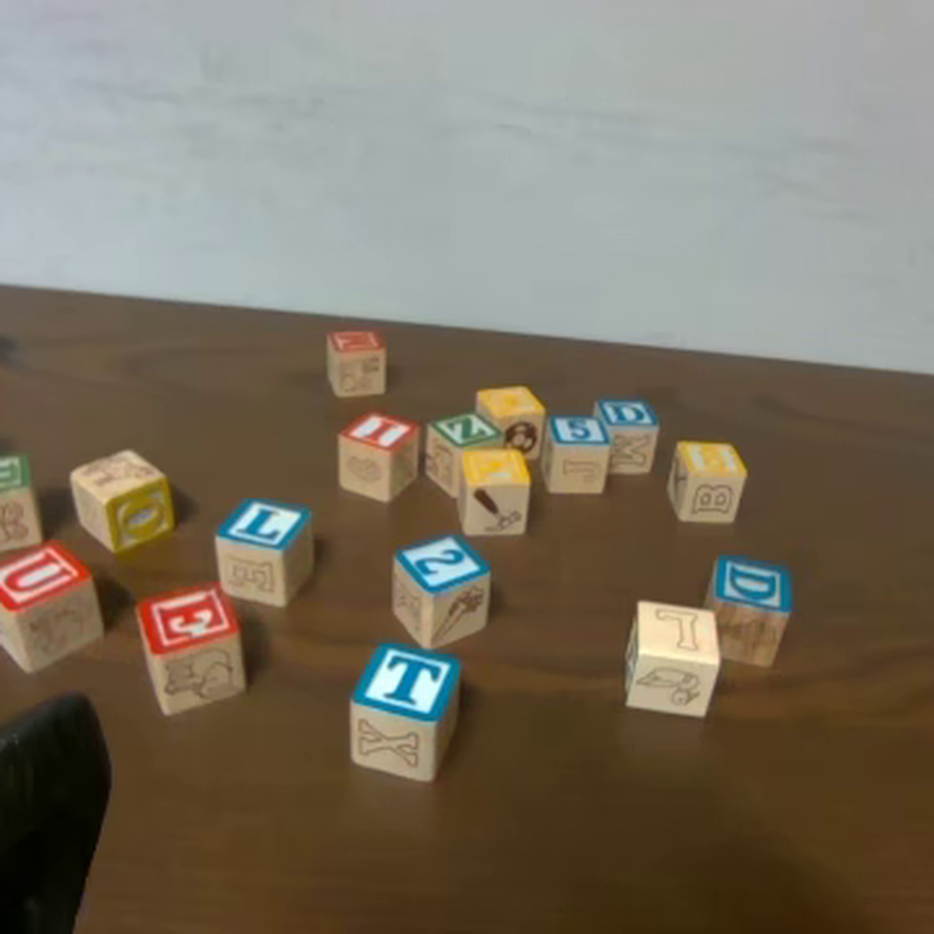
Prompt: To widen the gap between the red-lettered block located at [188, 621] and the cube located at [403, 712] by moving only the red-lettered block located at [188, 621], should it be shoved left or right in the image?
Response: left

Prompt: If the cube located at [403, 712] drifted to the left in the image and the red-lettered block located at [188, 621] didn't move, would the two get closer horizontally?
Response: yes

